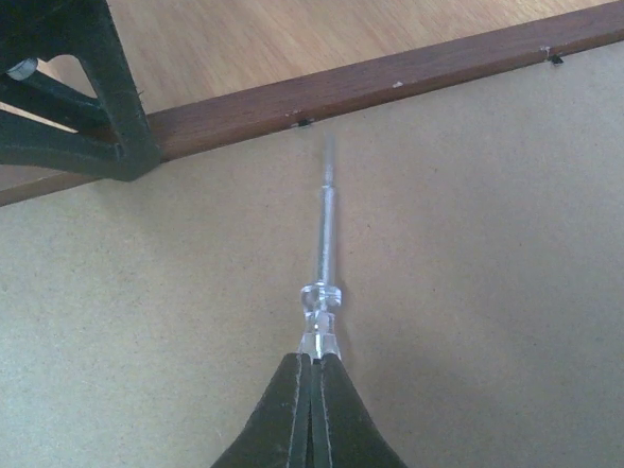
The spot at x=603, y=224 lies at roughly 16.4 cm from the camera.
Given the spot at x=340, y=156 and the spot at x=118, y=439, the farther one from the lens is the spot at x=340, y=156.
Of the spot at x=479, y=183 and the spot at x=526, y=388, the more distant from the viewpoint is the spot at x=479, y=183.
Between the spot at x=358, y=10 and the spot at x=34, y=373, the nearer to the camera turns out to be the spot at x=34, y=373.
